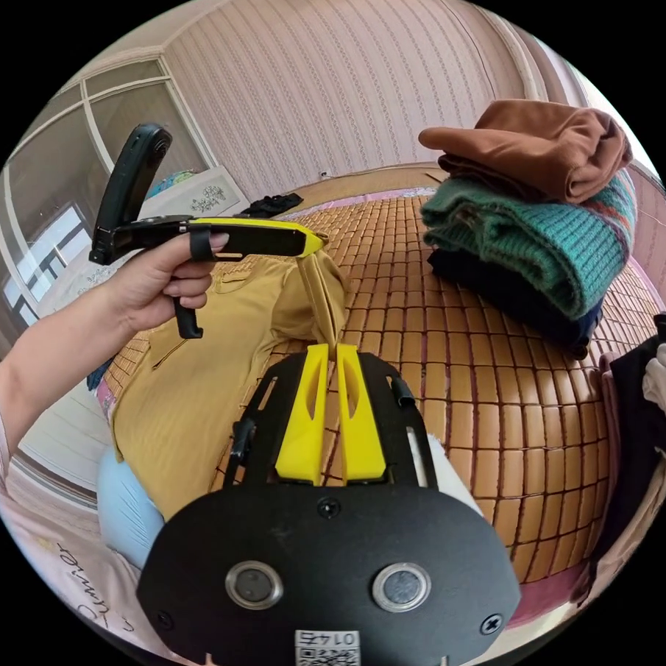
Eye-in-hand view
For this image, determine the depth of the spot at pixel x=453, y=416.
16.2 centimetres from the camera.
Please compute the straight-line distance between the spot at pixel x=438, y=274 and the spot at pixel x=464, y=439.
My estimate is 24.4 centimetres.
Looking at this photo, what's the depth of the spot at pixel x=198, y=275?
The depth is 15.7 centimetres.
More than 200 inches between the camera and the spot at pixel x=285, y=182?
Nope
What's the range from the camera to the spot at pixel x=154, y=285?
I'd estimate 13.3 centimetres.
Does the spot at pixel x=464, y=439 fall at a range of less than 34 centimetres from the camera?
Yep
